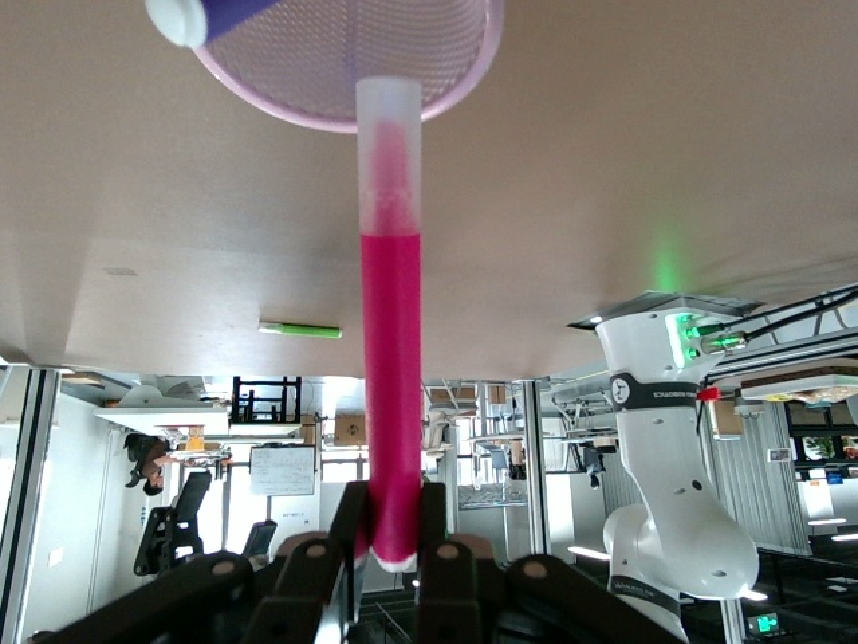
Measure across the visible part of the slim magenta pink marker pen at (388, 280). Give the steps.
Actual size ≈ 12.4 cm
Opposite edges: (387, 570), (389, 78)
Apparent size = √((389 - 387)² + (570 - 78)²) = 492 px
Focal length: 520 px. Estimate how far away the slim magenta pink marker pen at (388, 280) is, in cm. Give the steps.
Depth = focal length × actual size / apparent size = 520 × 12.4 / 492 = 13.1 cm
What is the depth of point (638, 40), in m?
0.275
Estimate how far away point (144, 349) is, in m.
0.935
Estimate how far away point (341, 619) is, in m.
0.115
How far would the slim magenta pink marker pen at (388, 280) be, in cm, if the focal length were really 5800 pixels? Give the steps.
Depth = focal length × actual size / apparent size = 5800 × 12.4 / 492 = 146.2 cm
